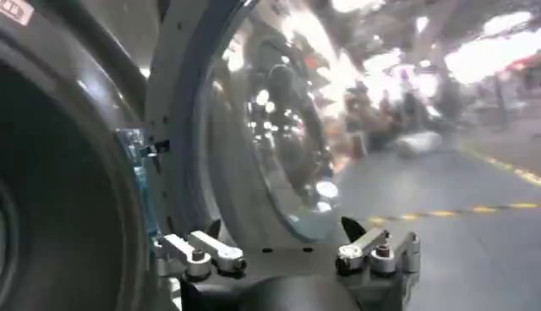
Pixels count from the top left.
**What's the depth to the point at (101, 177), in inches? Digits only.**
12.3

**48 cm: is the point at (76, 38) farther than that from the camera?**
no

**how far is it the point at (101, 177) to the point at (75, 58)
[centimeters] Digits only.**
12.7

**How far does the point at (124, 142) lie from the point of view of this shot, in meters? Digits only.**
0.317

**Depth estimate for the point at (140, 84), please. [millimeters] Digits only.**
334

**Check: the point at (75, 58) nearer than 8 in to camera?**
no

